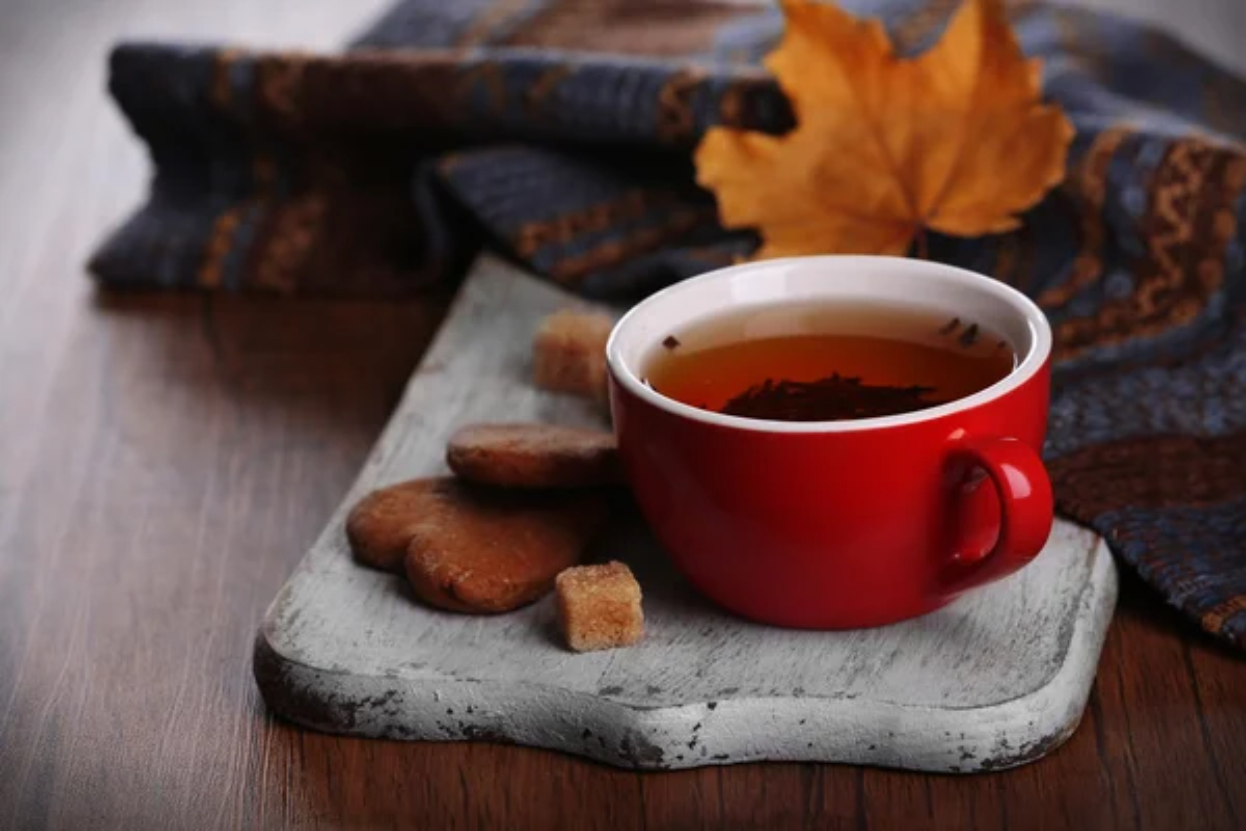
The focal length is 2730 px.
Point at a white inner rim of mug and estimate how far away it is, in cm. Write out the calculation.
Location: (827, 285)
Opposite edges: (611, 335), (1043, 314)
Size in the image = sqrt((1043 - 611)^2 + (335 - 314)^2) = 433 px
True size: about 11.2 cm
Depth = focal length * true size / size in the image = 2730 * 11.2 / 433 = 70.6 cm
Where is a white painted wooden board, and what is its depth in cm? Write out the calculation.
Location: (686, 651)
Opposite edges: (306, 564), (1085, 701)
Size in the image = sqrt((1085 - 306)^2 + (701 - 564)^2) = 791 px
True size: about 19.0 cm
Depth = focal length * true size / size in the image = 2730 * 19.0 / 791 = 65.6 cm
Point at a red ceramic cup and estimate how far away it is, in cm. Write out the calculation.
Location: (840, 476)
Opposite edges: (619, 447), (1043, 472)
Size in the image = sqrt((1043 - 619)^2 + (472 - 447)^2) = 425 px
True size: about 10.1 cm
Depth = focal length * true size / size in the image = 2730 * 10.1 / 425 = 64.9 cm
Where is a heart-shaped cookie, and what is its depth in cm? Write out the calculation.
Location: (476, 539)
Opposite edges: (349, 537), (590, 539)
Size in the image = sqrt((590 - 349)^2 + (539 - 537)^2) = 241 px
True size: about 6.1 cm
Depth = focal length * true size / size in the image = 2730 * 6.1 / 241 = 69.1 cm
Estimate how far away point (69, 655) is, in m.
0.699
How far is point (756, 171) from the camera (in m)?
0.821
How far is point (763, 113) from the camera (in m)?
0.865
